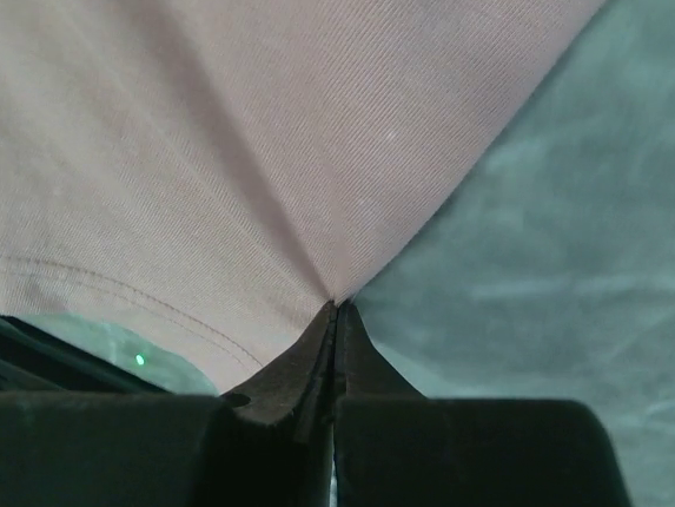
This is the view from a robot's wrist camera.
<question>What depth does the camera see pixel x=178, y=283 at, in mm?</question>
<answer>It's roughly 163 mm from the lens.</answer>
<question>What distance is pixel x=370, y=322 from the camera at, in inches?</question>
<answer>Around 6.0 in.</answer>
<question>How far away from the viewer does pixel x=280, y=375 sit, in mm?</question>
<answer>About 88 mm from the camera.</answer>
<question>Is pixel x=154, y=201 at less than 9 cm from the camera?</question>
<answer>no</answer>
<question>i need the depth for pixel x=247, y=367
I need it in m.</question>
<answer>Roughly 0.188 m from the viewpoint.</answer>
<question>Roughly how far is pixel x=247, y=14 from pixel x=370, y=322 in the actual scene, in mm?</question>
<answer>Roughly 95 mm in a straight line.</answer>
